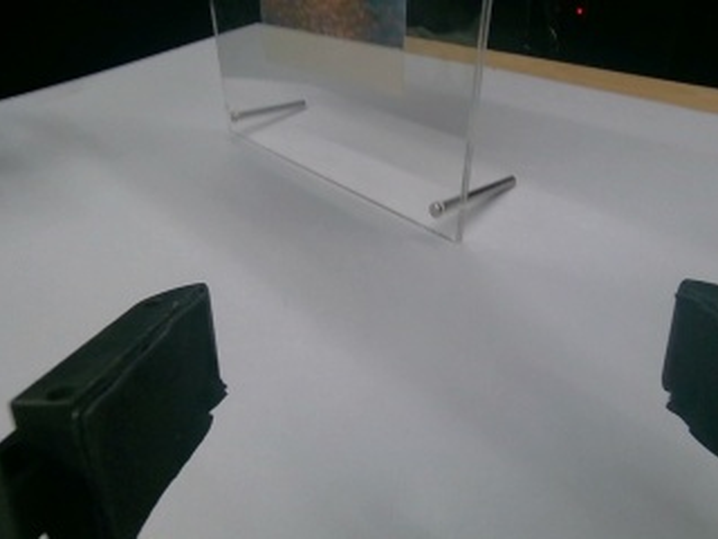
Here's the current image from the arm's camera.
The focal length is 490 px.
Determine whether point <301, 196> is positioned at a distance of less than 600 mm from the camera.
Answer: Yes.
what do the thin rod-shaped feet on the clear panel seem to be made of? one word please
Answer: metal
The stand at <355, 102> vs point <404, 70>: is the first one farther from the camera?
Answer: Yes.
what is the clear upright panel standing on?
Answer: it's standing on a white tabletop.
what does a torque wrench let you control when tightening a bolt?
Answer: how much turning force is applied
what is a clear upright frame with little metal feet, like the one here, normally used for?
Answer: it's normally used for displaying a photo or picture.
